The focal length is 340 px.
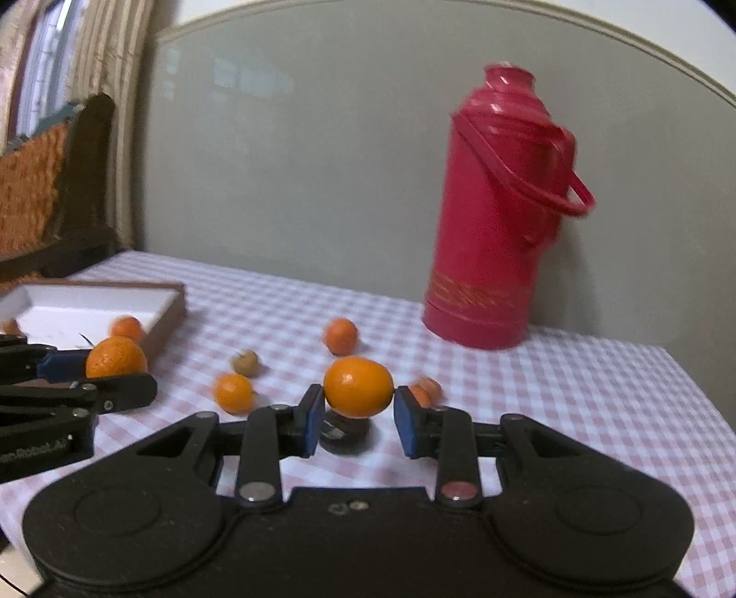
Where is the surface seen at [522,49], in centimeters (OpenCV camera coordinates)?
(25.2, -41.3, 37.4)

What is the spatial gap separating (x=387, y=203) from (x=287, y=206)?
179 millimetres

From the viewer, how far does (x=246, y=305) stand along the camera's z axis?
46.2cm

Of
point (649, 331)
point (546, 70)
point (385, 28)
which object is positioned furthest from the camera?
point (649, 331)

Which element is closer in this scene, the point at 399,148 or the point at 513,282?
the point at 513,282

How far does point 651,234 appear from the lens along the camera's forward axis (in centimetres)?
41.1

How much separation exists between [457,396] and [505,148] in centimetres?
26.9

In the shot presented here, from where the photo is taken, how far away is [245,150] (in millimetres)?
560

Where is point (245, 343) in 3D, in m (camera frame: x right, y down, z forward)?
(-0.131, 0.035, 0.370)

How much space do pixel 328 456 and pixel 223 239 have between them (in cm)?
53.9

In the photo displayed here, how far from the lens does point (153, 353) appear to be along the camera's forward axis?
30.1 cm

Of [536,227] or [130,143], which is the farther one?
[130,143]

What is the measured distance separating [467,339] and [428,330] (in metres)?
0.059

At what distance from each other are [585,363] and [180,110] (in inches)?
34.39

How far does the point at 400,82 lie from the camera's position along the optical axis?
1.478ft

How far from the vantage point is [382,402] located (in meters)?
0.138

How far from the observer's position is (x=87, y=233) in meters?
0.550

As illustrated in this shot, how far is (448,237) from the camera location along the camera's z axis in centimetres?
40.8

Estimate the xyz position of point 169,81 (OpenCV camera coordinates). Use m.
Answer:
(-0.428, -0.515, 0.544)

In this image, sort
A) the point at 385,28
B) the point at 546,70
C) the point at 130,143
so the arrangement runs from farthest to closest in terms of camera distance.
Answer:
the point at 130,143, the point at 385,28, the point at 546,70

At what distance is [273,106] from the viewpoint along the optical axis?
0.517 metres

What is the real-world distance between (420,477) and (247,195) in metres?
0.562
